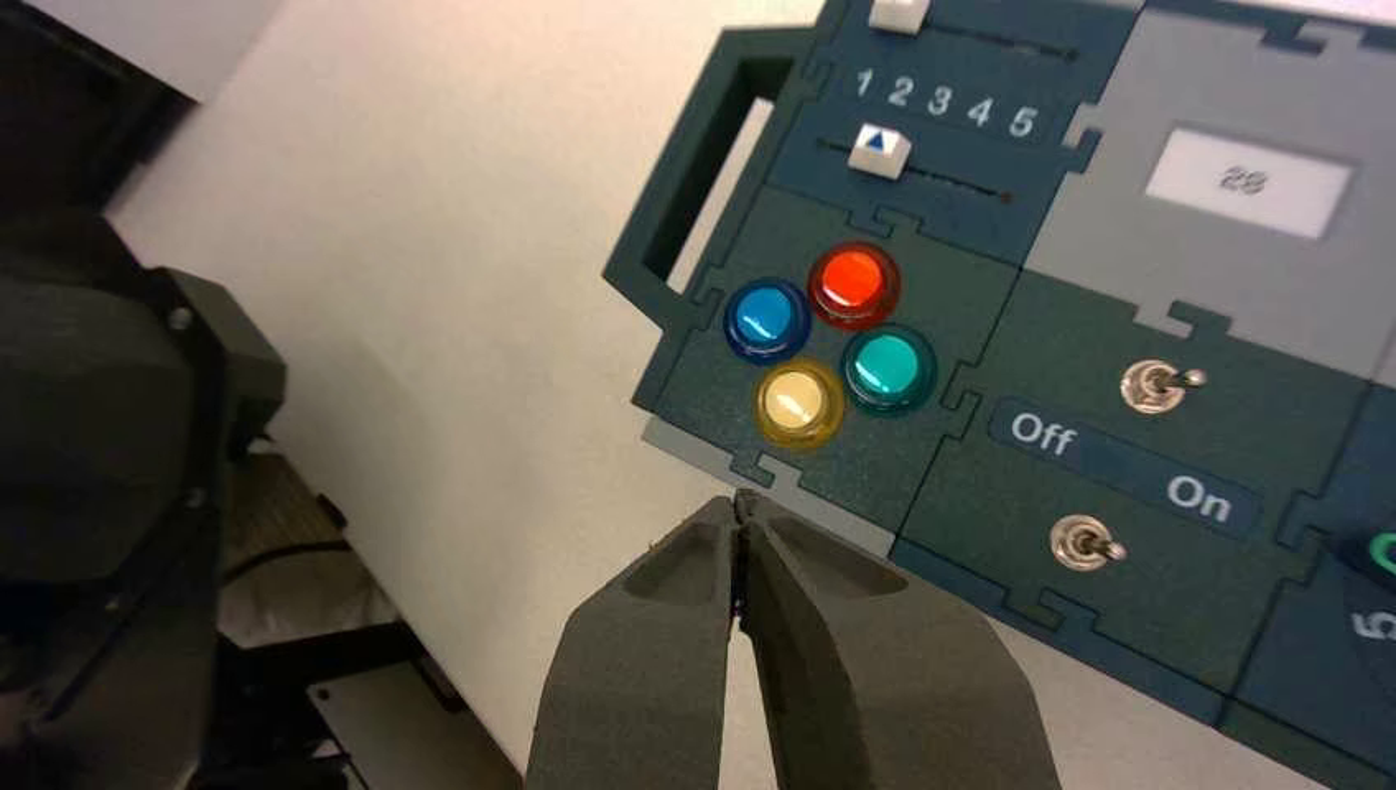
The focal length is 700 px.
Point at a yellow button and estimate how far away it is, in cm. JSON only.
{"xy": [800, 404], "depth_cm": 24.1}
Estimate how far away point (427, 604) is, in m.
0.376
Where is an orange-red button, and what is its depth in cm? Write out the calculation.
Location: (853, 285)
Edges: (809, 287), (899, 287)
Span in the image = 899 - 809 = 90 px
Real span ≈ 3.1 cm
Distance from the camera = focal length * real span / span in the image = 700 * 3.1 / 90 = 24.1 cm
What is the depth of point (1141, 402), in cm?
21.6
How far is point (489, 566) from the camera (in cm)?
36.8
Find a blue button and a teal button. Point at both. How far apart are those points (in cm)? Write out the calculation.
Blue button: at (766, 320), depth ≈ 25.1 cm
Teal button: at (888, 367), depth ≈ 23.4 cm
Gap across the image ≈ 4.3 cm
Depth gap = 25.1 - 23.4 = 1.7 cm
Total distance = sqrt(gap across the image^2 + depth gap^2) = sqrt(4.3^2 + 1.7^2) = 4.6 cm
